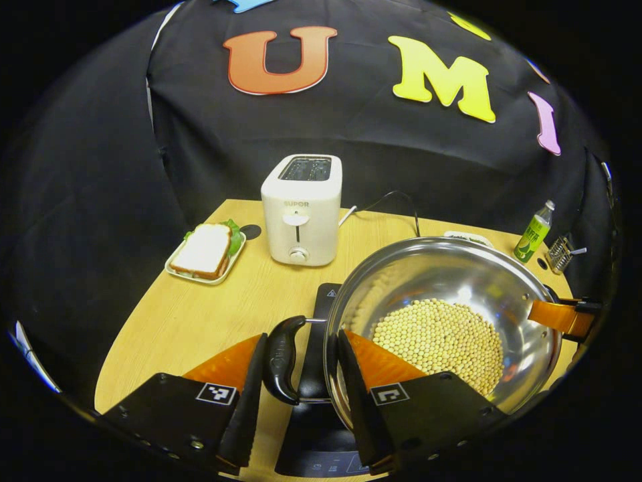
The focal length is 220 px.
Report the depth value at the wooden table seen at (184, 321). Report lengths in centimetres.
around 25.2 centimetres
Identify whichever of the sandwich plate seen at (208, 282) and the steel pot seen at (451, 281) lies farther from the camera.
the sandwich plate
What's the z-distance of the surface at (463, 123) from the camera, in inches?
around 16.3 inches
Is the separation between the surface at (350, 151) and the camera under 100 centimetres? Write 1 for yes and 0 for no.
1
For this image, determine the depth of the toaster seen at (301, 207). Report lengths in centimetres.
around 28.0 centimetres
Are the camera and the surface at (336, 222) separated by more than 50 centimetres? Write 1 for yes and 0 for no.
0
